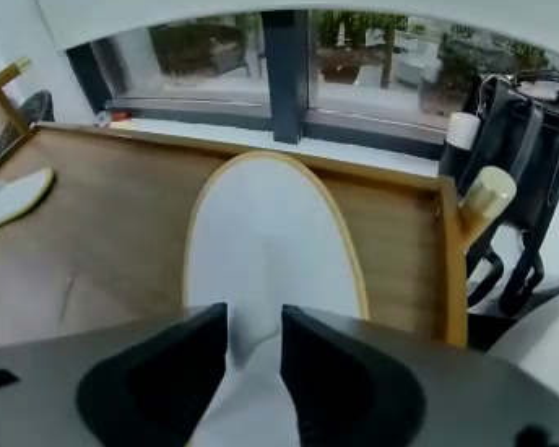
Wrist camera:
From this vantage point, how far off is the point at (473, 174)?
Approximately 43.0 centimeters
Who's farther from the camera here, the point at (80, 189) or the point at (389, 119)?
The point at (389, 119)
What depth would a depth sensor at the camera report for the point at (134, 210)?
Approximately 20.1 centimeters
Range to the point at (171, 246)?
Approximately 17.8 centimeters
For the point at (108, 101) and the point at (402, 312), whose distance to the camera is larger?
The point at (108, 101)
Estimate, in the real 3D scene, the distance from the point at (134, 210) to the point at (389, 119).
Approximately 72.7 centimeters
Find the real distance, not the image one, between the point at (108, 101) and the point at (473, 174).
Approximately 137.6 centimeters
